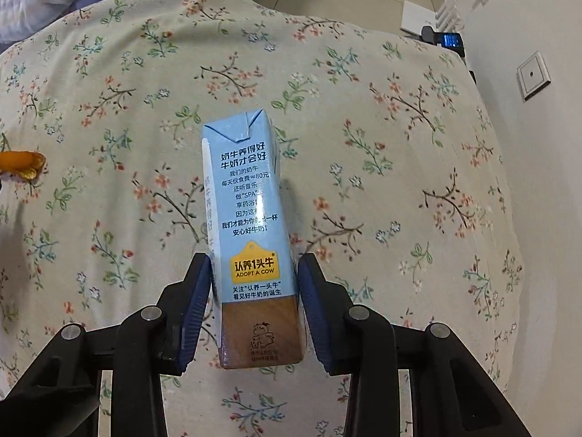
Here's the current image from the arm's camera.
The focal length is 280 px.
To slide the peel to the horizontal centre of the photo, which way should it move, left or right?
right
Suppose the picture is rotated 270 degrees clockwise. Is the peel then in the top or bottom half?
bottom
